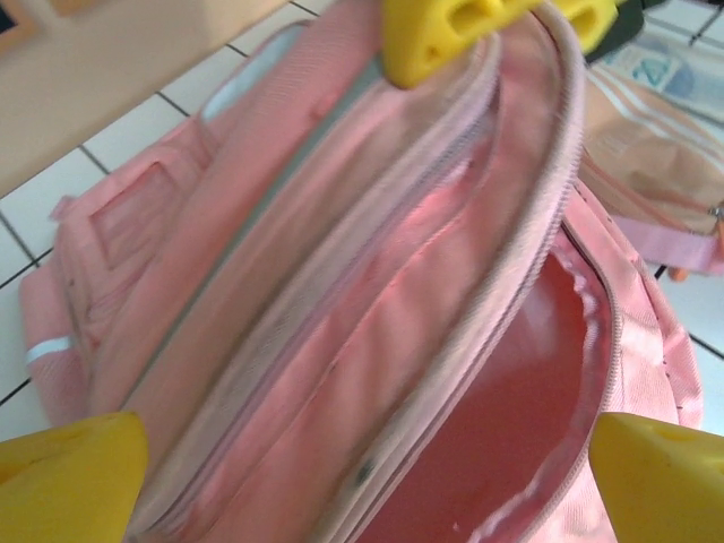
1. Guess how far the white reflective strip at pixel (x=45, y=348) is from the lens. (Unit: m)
approximately 0.333 metres
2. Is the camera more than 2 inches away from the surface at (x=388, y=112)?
yes
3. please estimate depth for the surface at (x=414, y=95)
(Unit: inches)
approximately 5.2 inches
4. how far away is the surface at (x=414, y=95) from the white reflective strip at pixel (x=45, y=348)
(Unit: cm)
approximately 34.1 centimetres
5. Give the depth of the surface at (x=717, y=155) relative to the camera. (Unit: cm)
approximately 37.1 centimetres
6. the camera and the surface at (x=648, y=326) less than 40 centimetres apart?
yes
